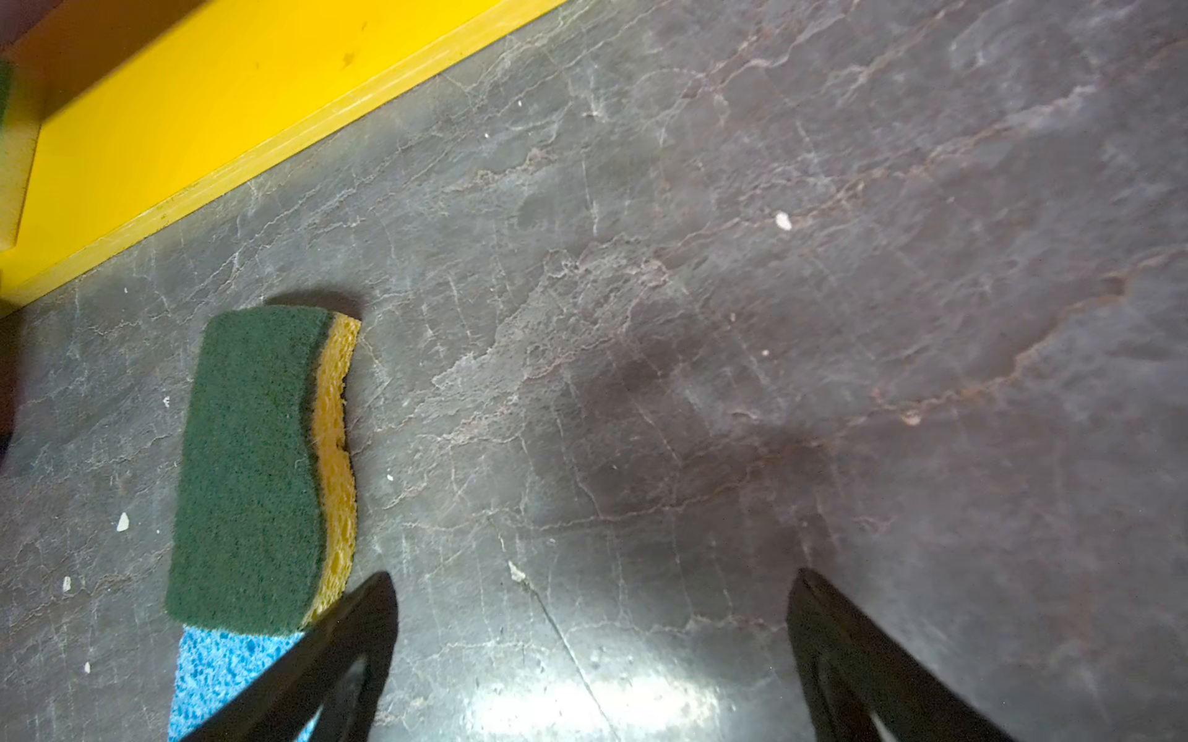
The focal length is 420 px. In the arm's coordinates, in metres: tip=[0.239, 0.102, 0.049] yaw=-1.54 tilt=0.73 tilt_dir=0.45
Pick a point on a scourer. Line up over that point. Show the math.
Scourer: pixel (266, 485)
Spot straight below the gripper: (625, 555)
Error right in the picture ≈ -0.124 m
Error up in the picture ≈ 0.020 m
Picture right, in the arm's axes = (cos(yaw), sin(yaw)) = (cos(-1.54), sin(-1.54)) = (0.031, -1.000)
Picture up, in the arm's axes = (-sin(yaw), cos(yaw)) = (1.000, 0.031)
Move = error right * picture right + error up * picture up = -0.124 * (0.031, -1.000) + 0.020 * (1.000, 0.031) = (0.016, 0.125) m
Goal = tip + move = (0.239, 0.102) + (0.016, 0.125) = (0.255, 0.227) m
Distance to move = sqrt(0.016^2 + 0.125^2) = 0.126 m
Already lined up (within 0.02 m)? 0.126 >= 0.02, so no
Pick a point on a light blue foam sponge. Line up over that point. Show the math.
Light blue foam sponge: pixel (224, 660)
Spot straight below the gripper: (625, 555)
Error right in the picture ≈ -0.148 m
Error up in the picture ≈ -0.040 m
Picture right, in the arm's axes = (cos(yaw), sin(yaw)) = (cos(-1.54), sin(-1.54)) = (0.031, -1.000)
Picture up, in the arm's axes = (-sin(yaw), cos(yaw)) = (1.000, 0.031)
Move = error right * picture right + error up * picture up = -0.148 * (0.031, -1.000) + (-0.040) * (1.000, 0.031) = (-0.045, 0.147) m
Goal = tip + move = (0.239, 0.102) + (-0.045, 0.147) = (0.194, 0.249) m
Distance to move = sqrt((-0.045)^2 + 0.147^2) = 0.154 m
Already lined up (within 0.02 m)? 0.154 >= 0.02, so no
